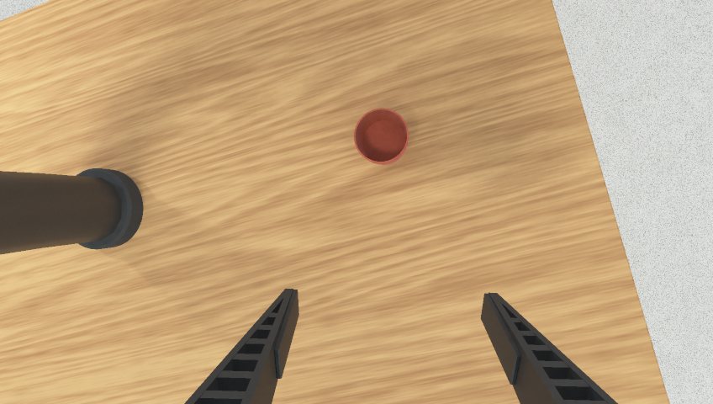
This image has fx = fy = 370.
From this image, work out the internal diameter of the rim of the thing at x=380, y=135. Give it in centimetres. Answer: 4.7 cm
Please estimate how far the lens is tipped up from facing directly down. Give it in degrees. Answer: 9°
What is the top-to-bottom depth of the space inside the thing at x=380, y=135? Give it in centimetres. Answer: 3.3 cm
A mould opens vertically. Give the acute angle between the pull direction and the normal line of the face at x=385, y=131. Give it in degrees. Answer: 0°
